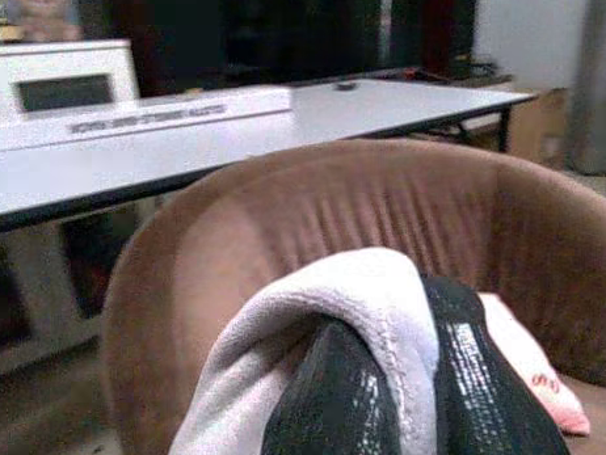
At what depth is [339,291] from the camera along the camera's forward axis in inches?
2.95

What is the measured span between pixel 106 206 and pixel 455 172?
576mm

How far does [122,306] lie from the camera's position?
2.141 ft

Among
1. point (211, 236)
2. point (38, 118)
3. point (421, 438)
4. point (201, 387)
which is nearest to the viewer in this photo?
point (421, 438)

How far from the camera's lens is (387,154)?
3.102 feet

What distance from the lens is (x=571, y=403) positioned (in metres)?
0.674

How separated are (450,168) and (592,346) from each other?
1.236 ft

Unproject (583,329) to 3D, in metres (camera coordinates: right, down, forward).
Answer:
(0.449, 0.164, 0.820)

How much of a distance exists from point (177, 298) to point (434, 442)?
2.079ft

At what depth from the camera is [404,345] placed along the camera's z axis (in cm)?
6.6

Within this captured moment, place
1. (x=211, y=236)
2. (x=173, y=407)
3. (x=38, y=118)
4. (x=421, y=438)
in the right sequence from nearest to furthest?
(x=421, y=438), (x=173, y=407), (x=211, y=236), (x=38, y=118)

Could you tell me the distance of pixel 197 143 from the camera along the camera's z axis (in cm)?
109.8

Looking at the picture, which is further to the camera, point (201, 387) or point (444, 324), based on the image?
point (201, 387)

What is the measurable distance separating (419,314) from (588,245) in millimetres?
868

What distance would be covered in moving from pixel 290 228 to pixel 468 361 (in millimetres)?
784

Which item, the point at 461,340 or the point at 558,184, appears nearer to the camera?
the point at 461,340

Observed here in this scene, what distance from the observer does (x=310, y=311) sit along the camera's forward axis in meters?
0.081

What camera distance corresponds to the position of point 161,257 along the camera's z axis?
0.712 metres

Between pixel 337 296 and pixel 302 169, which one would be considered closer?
pixel 337 296

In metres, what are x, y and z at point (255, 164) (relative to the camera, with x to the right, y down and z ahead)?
(-0.078, -0.103, 0.903)

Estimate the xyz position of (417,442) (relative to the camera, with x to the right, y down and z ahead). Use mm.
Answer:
(13, 24, 59)

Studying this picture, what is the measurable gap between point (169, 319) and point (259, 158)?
381mm

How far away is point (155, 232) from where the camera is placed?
0.758 meters
